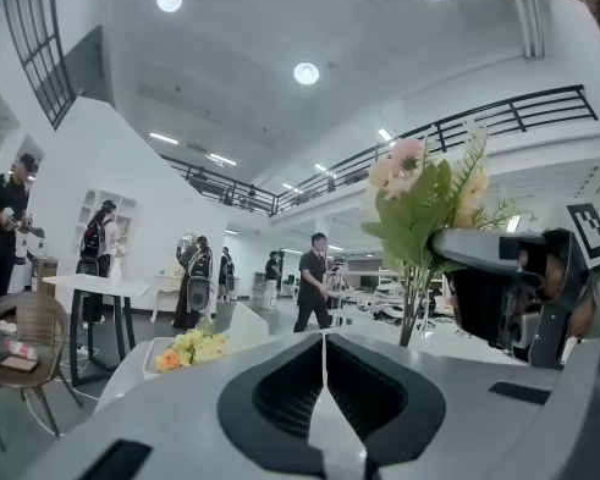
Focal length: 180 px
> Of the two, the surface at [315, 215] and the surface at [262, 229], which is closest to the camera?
The surface at [315, 215]
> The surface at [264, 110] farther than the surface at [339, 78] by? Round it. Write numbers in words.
One hundred twenty-four centimetres
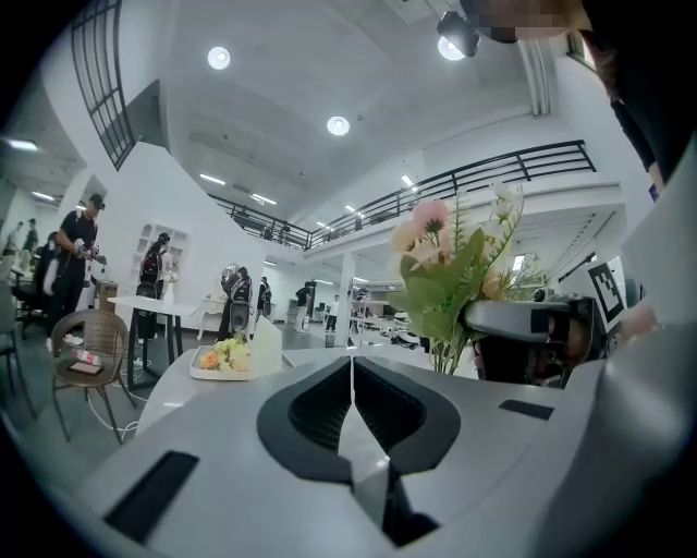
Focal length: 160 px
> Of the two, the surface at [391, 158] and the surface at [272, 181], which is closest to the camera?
The surface at [391, 158]
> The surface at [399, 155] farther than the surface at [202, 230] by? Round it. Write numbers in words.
One hundred sixty-one centimetres
